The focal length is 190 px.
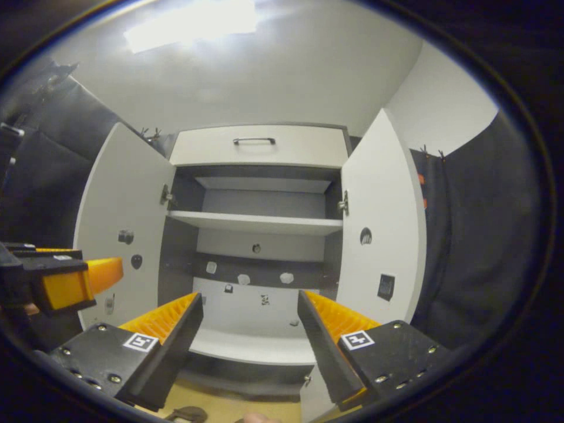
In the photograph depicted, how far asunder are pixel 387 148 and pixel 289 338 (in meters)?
0.716

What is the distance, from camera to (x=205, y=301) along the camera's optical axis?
617 mm

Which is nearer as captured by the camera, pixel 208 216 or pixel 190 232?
pixel 208 216

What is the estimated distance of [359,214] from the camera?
36.6 cm

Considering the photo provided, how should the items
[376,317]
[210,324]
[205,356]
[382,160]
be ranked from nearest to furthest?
[376,317] → [382,160] → [205,356] → [210,324]

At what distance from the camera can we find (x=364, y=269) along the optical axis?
0.306 m

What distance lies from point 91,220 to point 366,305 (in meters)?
0.488

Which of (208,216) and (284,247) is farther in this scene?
(284,247)

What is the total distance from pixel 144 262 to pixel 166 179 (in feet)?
0.851

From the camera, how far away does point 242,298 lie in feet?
2.058

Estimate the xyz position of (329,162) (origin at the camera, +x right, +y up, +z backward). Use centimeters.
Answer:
(13.0, 14.5, -47.5)

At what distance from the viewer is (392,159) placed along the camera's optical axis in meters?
0.239

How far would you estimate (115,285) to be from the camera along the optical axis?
232 millimetres

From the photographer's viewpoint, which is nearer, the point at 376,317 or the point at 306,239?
the point at 376,317

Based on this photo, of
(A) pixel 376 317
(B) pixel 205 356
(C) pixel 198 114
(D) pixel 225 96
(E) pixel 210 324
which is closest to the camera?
(A) pixel 376 317

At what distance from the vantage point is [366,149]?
33.2cm

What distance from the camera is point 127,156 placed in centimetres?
27.4

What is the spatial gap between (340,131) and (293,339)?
815 millimetres

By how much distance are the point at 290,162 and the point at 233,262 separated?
455 millimetres

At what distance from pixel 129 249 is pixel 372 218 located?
0.480 meters

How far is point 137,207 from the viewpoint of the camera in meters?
0.321

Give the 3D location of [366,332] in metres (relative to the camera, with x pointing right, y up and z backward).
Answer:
(0.049, -0.070, -0.074)

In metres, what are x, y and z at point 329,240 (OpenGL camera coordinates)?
(0.164, -0.110, -0.626)
